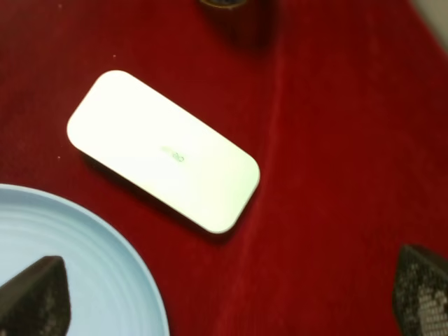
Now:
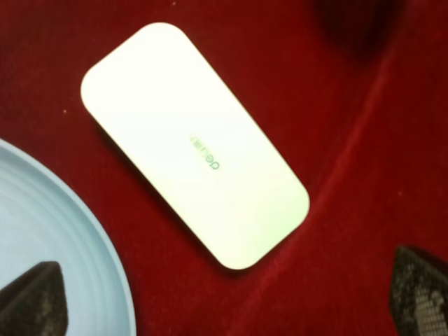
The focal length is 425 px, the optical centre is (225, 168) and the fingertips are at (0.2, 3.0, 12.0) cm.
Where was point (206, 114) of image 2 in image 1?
[164, 125]
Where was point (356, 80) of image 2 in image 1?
[262, 70]
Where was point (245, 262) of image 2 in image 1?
[225, 223]
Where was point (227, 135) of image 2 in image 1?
[183, 135]
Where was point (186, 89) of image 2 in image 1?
[144, 112]
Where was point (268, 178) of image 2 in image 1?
[222, 157]
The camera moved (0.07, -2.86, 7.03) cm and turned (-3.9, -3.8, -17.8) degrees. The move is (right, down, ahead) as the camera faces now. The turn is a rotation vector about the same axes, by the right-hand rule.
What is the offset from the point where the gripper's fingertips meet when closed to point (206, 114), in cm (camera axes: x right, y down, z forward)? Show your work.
In image 1: (164, 125)
Lens distortion: small
Corrected for the turn = (164, 125) rotated by (3.9, 3.8, 17.8) degrees = (212, 84)
Shift in y = 84 − 114 = -30 px
Pixels from centre = 84 − 168 = -84 px
Depth = (focal length × move down − pixels from centre × move ahead) / shift = (425 × (-2.86) − (-84) × 7.03) / (-30) = (-1215.5 − (-590.52)) / (-30) = -624.98 / (-30) = 20.8 cm
Right of the camera = (x − centre x) × depth / focal length = (206 − 225) × 20.8 / 425 = -0.9 cm
Down from the camera = (y − centre y) × depth / focal length = (114 − 168) × 20.8 / 425 = -2.6 cm
From the fingertips = (right, down, depth) − fingertips = (-0.9, -2.6, 20.8) − (0.2, 3.0, 12.0) = (-1.1, -5.6, 8.8) cm
If I closed now, would that point be between the fingertips? no
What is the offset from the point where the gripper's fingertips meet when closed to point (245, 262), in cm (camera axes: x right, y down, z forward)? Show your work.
In image 1: (225, 223)
Lens distortion: small
Corrected for the turn = (225, 223) rotated by (3.9, 3.8, 17.8) degrees = (240, 196)
Shift in y = 196 − 262 = -66 px
Pixels from centre = 196 − 168 = 28 px
Depth = (focal length × move down − pixels from centre × move ahead) / shift = (425 × (-2.86) − 28 × 7.03) / (-66) = (-1215.5 − 196.84) / (-66) = -1412.34 / (-66) = 21.4 cm
Right of the camera = (x − centre x) × depth / focal length = (245 − 225) × 21.4 / 425 = 1.0 cm
Down from the camera = (y − centre y) × depth / focal length = (262 − 168) × 21.4 / 425 = 4.7 cm
From the fingertips = (right, down, depth) − fingertips = (1.0, 4.7, 21.4) − (0.2, 3.0, 12.0) = (0.8, 1.7, 9.4) cm
If I closed now, would that point be between the fingertips? no
